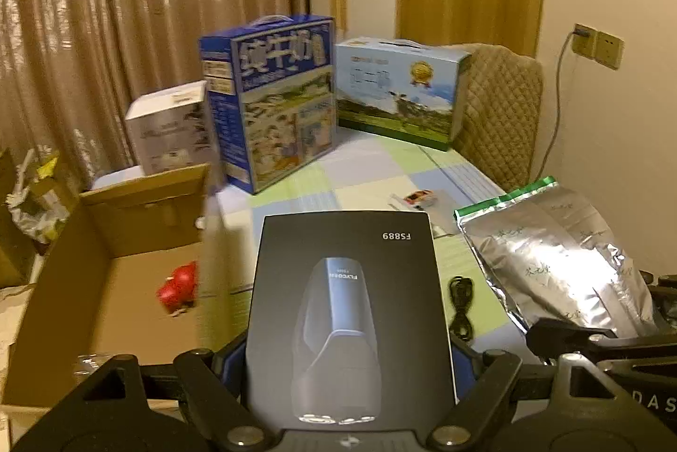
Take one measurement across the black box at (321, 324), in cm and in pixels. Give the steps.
Real size ≈ 7.1 cm
Endpoints: (249, 324), (446, 325)
Apparent size = sqrt((446 - 249)^2 + (325 - 324)^2) = 197 px
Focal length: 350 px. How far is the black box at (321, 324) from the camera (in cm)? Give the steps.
Depth = focal length * real size / apparent size = 350 * 7.1 / 197 = 12.6 cm
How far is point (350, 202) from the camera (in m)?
0.59
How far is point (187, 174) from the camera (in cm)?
43.2
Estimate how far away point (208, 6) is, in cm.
116.1
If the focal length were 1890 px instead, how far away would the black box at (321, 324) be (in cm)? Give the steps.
Depth = focal length * real size / apparent size = 1890 * 7.1 / 197 = 68.1 cm
